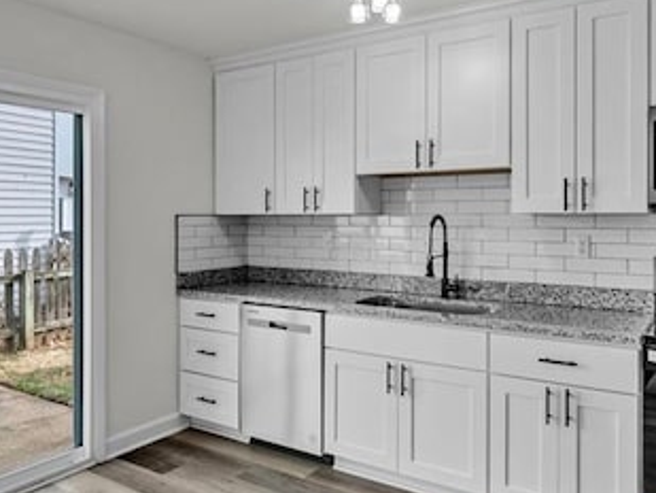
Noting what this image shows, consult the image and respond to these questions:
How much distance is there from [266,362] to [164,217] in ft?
3.67

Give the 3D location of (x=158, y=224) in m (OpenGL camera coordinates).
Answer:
(-1.05, 0.15, -3.86)

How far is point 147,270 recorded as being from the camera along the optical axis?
3818 mm

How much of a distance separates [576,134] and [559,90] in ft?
0.76

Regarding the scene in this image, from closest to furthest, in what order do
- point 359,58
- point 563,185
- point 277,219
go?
point 563,185
point 359,58
point 277,219

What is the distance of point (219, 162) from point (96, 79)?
1.00m

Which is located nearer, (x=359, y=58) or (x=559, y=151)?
(x=559, y=151)

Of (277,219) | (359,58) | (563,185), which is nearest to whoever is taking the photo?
(563,185)

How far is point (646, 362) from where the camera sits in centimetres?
240

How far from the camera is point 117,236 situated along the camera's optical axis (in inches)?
142

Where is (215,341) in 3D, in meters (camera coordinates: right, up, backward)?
(-0.69, -0.58, -3.87)

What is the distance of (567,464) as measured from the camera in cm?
262

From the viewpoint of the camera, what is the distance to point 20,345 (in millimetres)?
3249

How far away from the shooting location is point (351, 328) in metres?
3.28

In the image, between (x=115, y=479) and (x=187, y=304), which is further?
(x=187, y=304)

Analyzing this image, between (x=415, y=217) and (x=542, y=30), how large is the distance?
1317mm

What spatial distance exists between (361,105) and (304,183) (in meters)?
0.62

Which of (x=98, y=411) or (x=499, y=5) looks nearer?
(x=499, y=5)

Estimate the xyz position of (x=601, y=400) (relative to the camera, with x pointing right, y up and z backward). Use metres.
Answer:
(1.15, -0.64, -2.53)

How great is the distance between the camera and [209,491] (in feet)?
10.4

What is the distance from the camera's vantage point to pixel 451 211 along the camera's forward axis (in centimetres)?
358

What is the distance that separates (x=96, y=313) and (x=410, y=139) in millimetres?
1997

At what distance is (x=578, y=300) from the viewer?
10.3 feet
